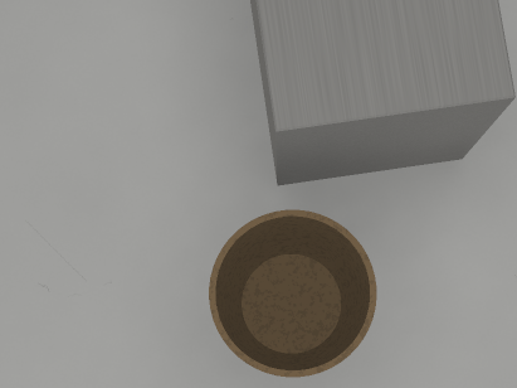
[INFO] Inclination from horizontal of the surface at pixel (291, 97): 0°
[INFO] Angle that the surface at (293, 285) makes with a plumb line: 90°
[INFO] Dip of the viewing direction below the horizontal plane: 79°
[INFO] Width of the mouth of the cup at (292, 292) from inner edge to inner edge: 4 cm
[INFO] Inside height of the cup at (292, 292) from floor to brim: 4 cm
